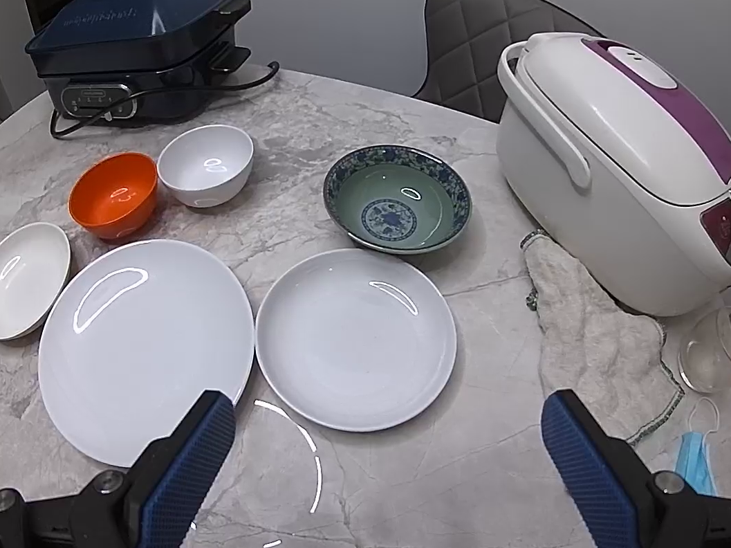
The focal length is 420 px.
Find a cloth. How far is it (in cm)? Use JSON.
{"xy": [602, 353], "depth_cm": 37.2}
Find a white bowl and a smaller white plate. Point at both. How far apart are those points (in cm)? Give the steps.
White bowl: at (202, 165), depth ≈ 45.2 cm
Smaller white plate: at (356, 340), depth ≈ 37.9 cm
Gap across the image ≈ 26.7 cm
Depth gap = 45.2 − 37.9 = 7.3 cm
Distance = √(gap across the image² + depth gap²) = √(26.7² + 7.3²) = 27.7 cm
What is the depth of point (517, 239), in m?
0.472
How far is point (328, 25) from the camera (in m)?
0.907
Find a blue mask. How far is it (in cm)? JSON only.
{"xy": [694, 468], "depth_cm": 31.1}
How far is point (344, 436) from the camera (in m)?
0.330
